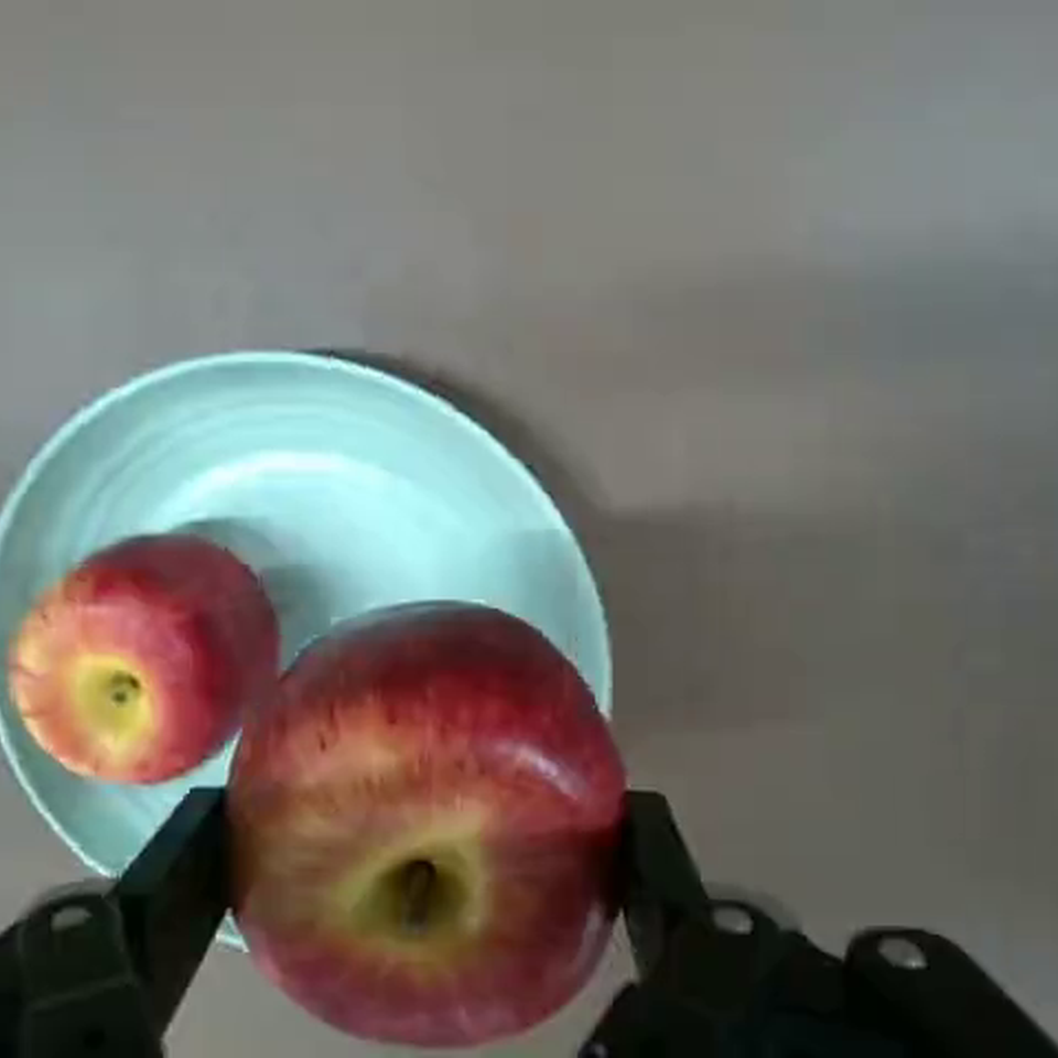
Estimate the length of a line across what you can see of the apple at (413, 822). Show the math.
Real size ~ 6.4 cm
Edge pixels: (228, 810), (616, 836)
Size in pixels = sqrt((616 - 228)**2 + (836 - 810)**2) = 389 px
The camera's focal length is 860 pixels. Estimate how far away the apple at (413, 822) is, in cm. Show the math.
Distance = focal length * real size / size in pixels = 860 * 6.4 / 389 = 14.1 cm
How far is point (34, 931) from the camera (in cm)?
10.0
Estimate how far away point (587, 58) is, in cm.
23.9
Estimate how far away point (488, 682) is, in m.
0.143
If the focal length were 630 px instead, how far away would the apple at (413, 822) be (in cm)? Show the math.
Distance = focal length * real size / size in pixels = 630 * 6.4 / 389 = 10.4 cm
